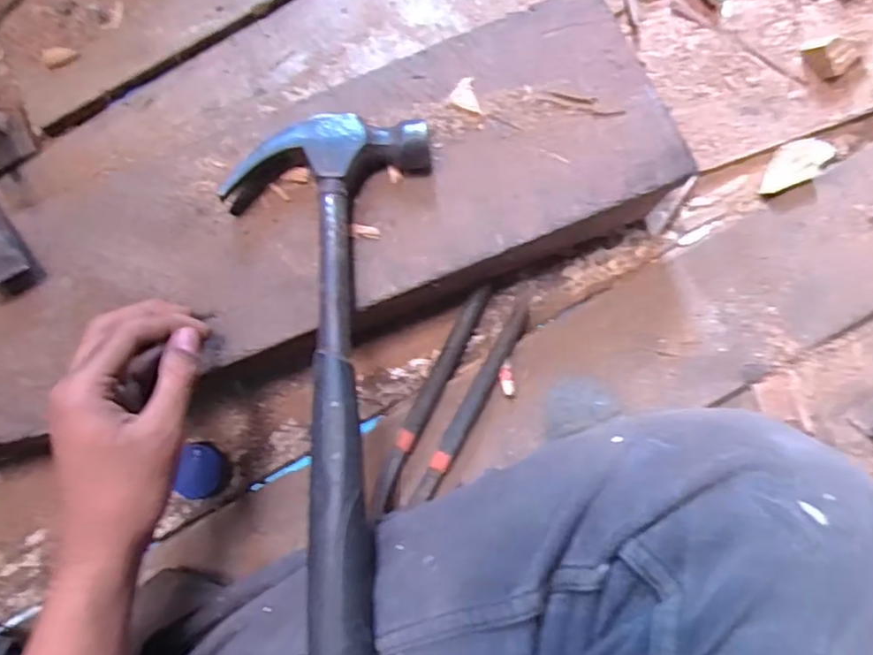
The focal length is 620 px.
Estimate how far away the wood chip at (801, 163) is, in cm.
43.8
